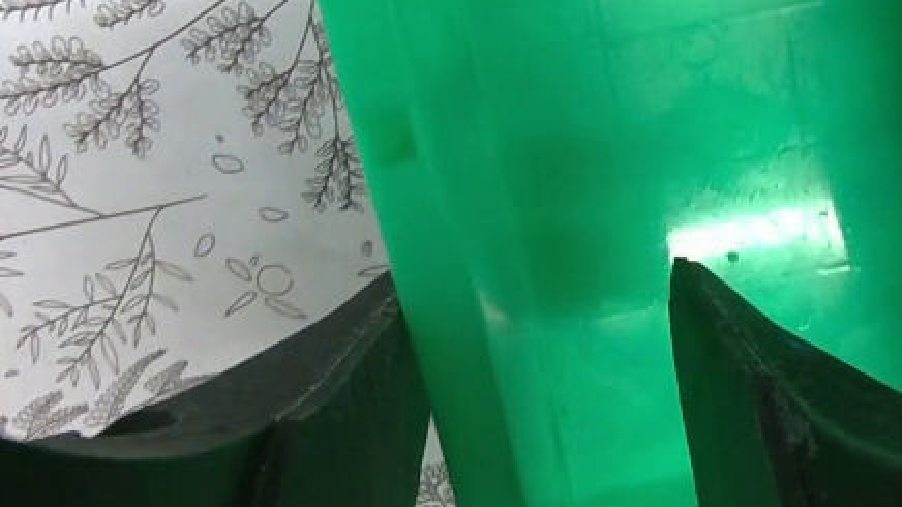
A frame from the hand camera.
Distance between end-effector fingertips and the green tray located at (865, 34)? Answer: 9.0 centimeters
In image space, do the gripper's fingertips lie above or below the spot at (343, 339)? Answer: above
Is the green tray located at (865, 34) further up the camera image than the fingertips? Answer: yes
